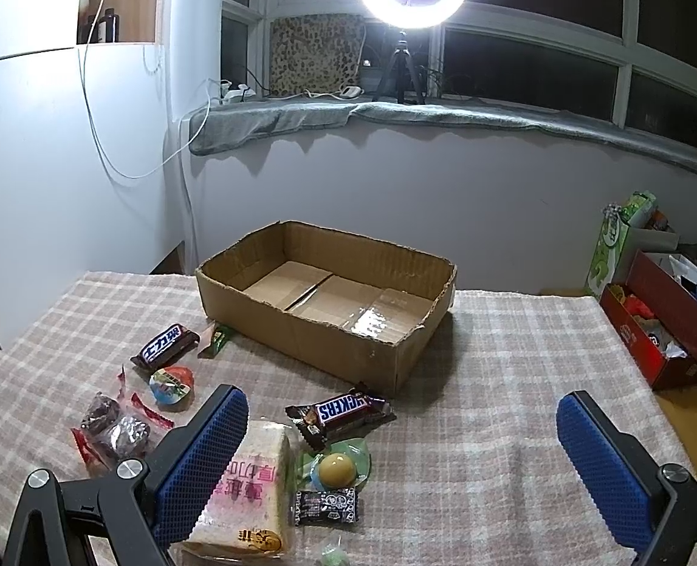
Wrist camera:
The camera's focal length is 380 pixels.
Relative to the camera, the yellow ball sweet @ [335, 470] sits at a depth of 24.0 centimeters.
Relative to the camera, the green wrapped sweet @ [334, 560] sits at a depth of 19.3 centimeters.
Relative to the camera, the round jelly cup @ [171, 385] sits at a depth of 31.2 centimeters.
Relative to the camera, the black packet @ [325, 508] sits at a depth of 21.9 centimeters.
